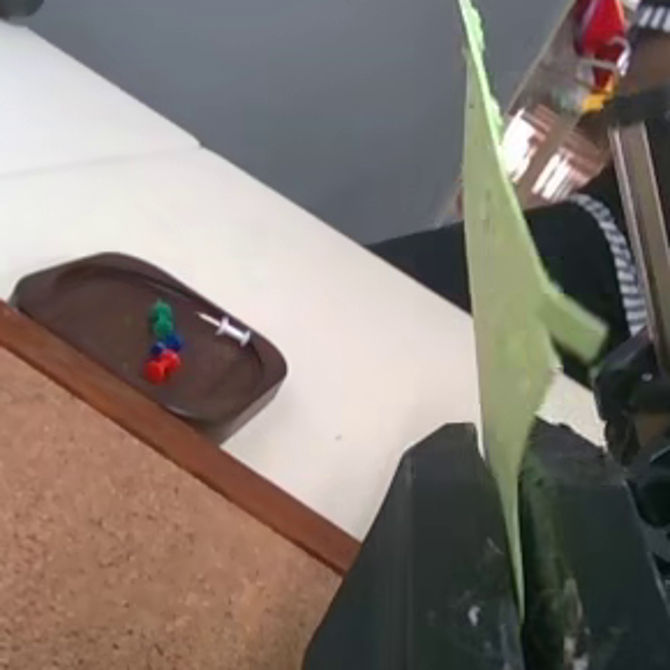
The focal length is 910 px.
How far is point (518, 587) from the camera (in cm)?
7.0
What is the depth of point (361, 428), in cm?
38.7
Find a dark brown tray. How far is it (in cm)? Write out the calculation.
Location: (95, 299)
Opposite edges: (58, 265), (264, 405)
Apparent size = √((264 - 58)² + (405 - 265)²) = 249 px
Real size ≈ 9.1 cm
Depth = focal length × real size / apparent size = 910 × 9.1 / 249 = 33.3 cm
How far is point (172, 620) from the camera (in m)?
0.219
